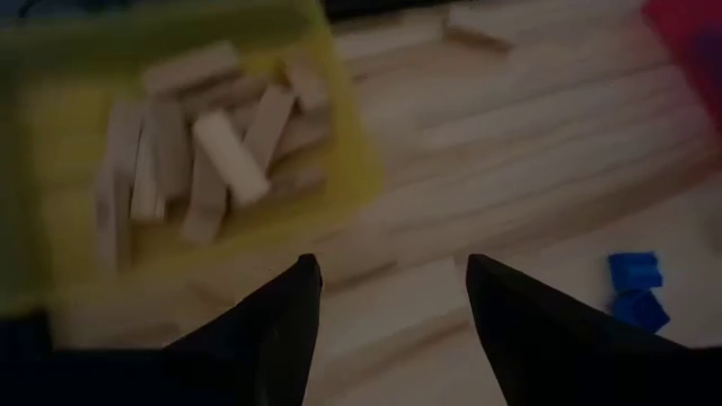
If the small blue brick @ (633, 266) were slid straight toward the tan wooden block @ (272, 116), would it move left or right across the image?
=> Left
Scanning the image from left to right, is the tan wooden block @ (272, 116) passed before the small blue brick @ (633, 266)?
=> Yes
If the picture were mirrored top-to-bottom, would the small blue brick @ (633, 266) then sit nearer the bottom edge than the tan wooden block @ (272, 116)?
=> No
